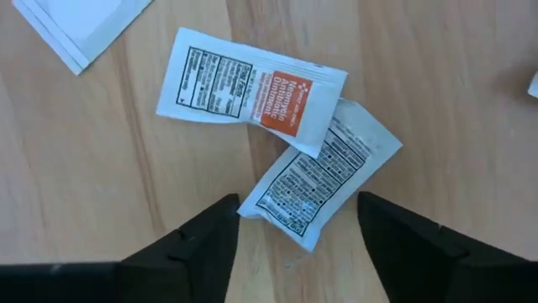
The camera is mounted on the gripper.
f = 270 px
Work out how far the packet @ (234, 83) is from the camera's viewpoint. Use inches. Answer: 4.0 inches
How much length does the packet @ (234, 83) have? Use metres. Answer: 0.064 metres
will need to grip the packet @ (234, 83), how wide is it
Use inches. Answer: 1.1 inches
